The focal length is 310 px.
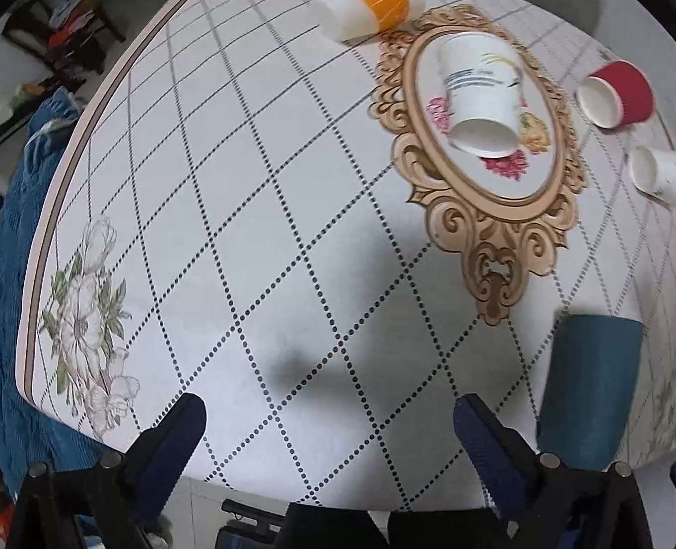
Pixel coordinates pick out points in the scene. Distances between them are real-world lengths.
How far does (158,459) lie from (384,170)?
0.905ft

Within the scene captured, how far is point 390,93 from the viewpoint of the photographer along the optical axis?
0.291 meters

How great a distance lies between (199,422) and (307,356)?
147 millimetres

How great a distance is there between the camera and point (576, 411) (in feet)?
0.584

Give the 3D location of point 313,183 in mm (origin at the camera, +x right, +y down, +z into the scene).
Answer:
(-22, -84, 270)

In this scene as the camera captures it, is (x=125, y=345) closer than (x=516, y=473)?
No

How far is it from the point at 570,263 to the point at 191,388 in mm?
400

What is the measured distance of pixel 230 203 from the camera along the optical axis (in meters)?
0.267

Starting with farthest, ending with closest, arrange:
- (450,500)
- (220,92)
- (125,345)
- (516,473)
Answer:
(220,92) → (125,345) → (450,500) → (516,473)

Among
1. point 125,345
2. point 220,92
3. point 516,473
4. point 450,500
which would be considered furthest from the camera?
point 220,92

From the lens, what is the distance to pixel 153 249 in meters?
0.259

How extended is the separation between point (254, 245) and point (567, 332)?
30.5cm

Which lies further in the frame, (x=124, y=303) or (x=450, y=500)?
(x=124, y=303)

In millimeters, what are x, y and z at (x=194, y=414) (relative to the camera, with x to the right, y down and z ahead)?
(-53, 51, 95)

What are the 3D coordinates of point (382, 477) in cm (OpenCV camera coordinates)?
(4.1, 17.5, 22.0)

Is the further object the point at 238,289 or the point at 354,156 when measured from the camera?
the point at 354,156

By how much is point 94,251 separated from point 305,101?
11.22 inches

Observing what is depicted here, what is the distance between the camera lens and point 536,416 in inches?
9.03

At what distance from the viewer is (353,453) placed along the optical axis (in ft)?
0.738

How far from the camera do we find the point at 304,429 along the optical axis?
0.751ft

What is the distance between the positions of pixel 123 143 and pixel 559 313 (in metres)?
0.534

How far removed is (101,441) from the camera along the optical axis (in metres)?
0.217

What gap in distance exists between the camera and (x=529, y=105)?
29.5 centimetres
